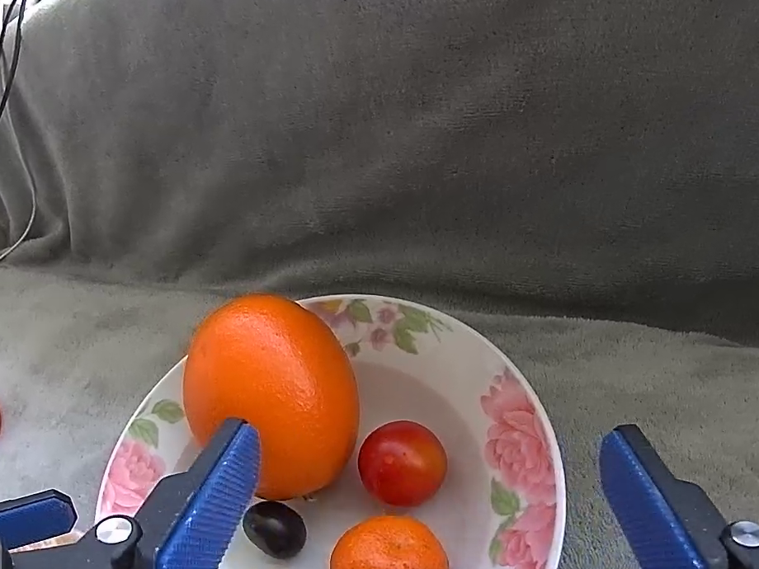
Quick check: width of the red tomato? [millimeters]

30

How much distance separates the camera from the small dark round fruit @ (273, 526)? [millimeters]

160

